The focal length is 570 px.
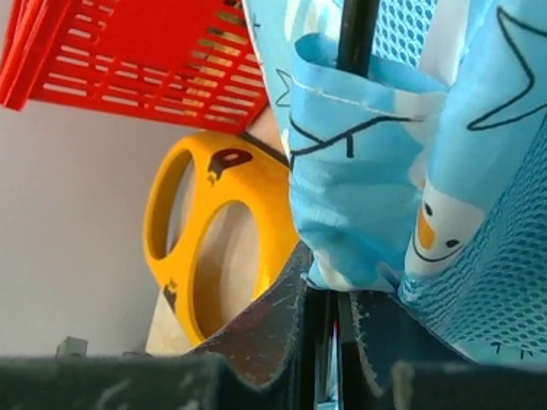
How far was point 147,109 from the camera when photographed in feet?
1.870

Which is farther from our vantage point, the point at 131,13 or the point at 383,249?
the point at 131,13

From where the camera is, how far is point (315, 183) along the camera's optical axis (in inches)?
3.85

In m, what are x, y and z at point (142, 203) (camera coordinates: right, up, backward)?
(-0.168, 0.003, -0.773)

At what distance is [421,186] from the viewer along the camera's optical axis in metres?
0.097

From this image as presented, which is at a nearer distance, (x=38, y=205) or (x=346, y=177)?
(x=346, y=177)

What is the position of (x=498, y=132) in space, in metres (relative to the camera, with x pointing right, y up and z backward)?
(0.035, 0.011, -0.084)

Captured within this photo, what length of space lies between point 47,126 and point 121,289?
0.731 ft

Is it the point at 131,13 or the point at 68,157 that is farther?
the point at 68,157

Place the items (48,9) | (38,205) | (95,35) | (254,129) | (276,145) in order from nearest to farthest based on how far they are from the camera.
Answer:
(48,9)
(95,35)
(276,145)
(254,129)
(38,205)

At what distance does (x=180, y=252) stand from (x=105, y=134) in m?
0.226

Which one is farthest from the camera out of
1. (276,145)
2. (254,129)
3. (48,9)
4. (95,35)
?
(254,129)

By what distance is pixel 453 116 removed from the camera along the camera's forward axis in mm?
86

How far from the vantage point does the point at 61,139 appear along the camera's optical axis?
0.716 m

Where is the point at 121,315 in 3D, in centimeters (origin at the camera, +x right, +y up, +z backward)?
(-19.3, -14.1, -77.1)

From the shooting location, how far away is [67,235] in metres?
0.729

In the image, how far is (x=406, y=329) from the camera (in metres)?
0.087

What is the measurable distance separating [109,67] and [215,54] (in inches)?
3.67

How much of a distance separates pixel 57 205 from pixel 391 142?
0.686 metres

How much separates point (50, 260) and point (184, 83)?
30.7cm

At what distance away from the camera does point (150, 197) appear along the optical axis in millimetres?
727

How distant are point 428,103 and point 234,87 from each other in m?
0.512

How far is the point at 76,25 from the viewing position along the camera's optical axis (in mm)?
471
